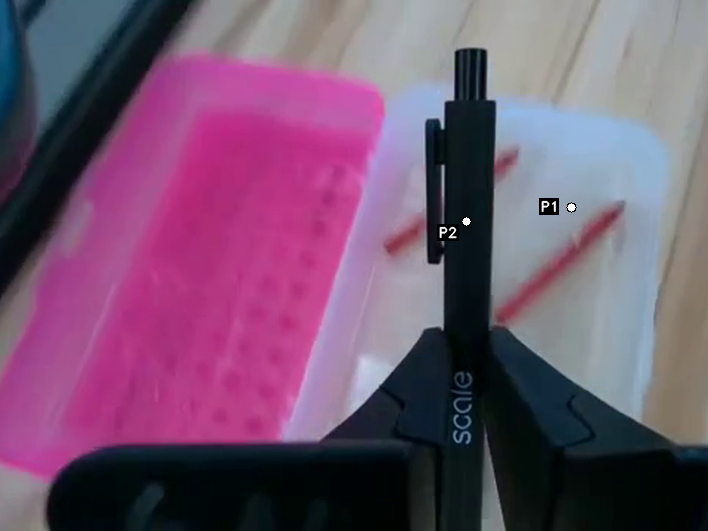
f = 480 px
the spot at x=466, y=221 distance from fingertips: 3.2 cm.
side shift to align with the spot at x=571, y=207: 6.4 cm to the right.
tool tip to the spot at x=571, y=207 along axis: 14.6 cm.
